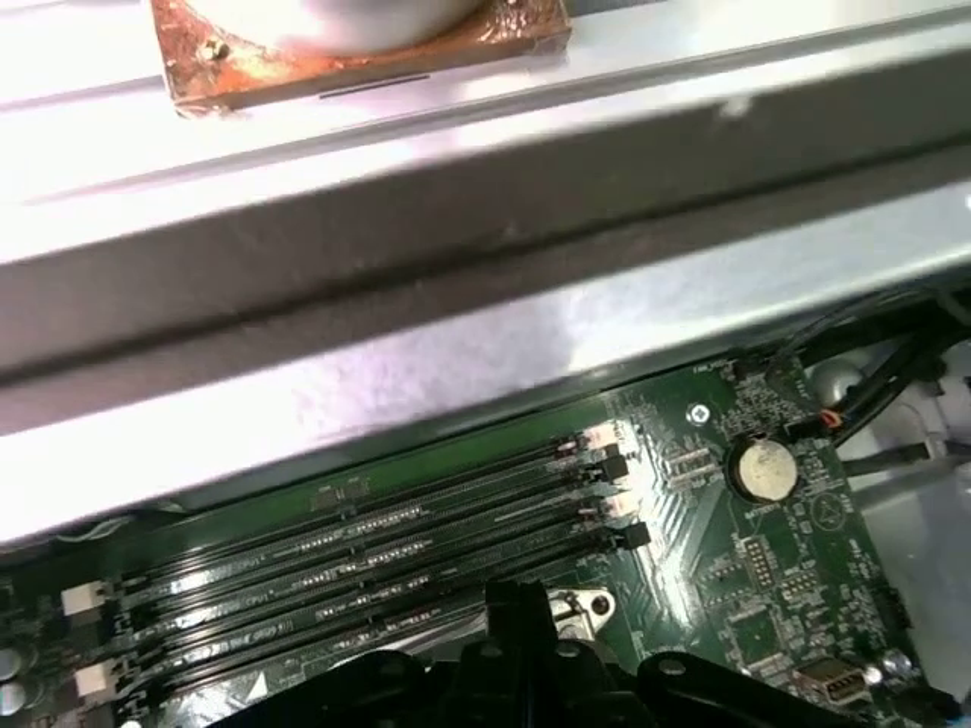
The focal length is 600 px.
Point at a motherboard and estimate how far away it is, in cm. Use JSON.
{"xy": [686, 493], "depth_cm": 19.6}
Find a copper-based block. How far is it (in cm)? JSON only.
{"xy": [217, 72], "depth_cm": 22.0}
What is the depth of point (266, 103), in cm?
22.9
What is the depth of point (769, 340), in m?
0.206
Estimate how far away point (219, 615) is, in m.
0.172
